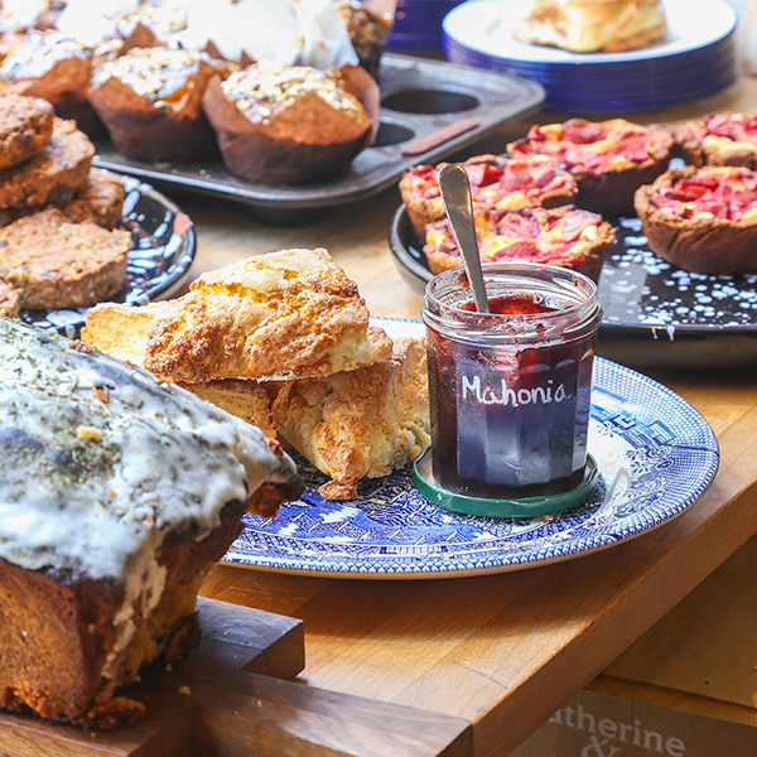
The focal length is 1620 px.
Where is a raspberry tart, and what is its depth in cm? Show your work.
Location: (526, 239)
Edge pixels: (425, 239), (612, 236)
Apparent size = sqrt((612 - 425)**2 + (239 - 236)**2) = 187 px
Real size ~ 9.5 cm
Distance = focal length * real size / apparent size = 1620 * 9.5 / 187 = 82.3 cm
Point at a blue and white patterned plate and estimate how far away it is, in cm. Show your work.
Location: (456, 543)
Edge pixels: (228, 562), (717, 444)
Apparent size = sqrt((717 - 228)**2 + (562 - 444)**2) = 503 px
Real size ~ 19.0 cm
Distance = focal length * real size / apparent size = 1620 * 19.0 / 503 = 61.2 cm
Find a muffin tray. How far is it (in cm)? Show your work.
Location: (401, 138)
Edge pixels: (99, 164), (541, 88)
Apparent size = sqrt((541 - 99)**2 + (164 - 88)**2) = 448 px
Real size ~ 30.0 cm
Distance = focal length * real size / apparent size = 1620 * 30.0 / 448 = 108.5 cm
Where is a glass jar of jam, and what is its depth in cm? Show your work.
Location: (511, 379)
Edge pixels: (504, 497), (519, 265)
Apparent size = sqrt((519 - 504)**2 + (497 - 265)**2) = 232 px
Real size ~ 8.8 cm
Distance = focal length * real size / apparent size = 1620 * 8.8 / 232 = 61.4 cm
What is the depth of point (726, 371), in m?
0.777
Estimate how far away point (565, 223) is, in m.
0.837
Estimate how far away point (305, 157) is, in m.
0.964
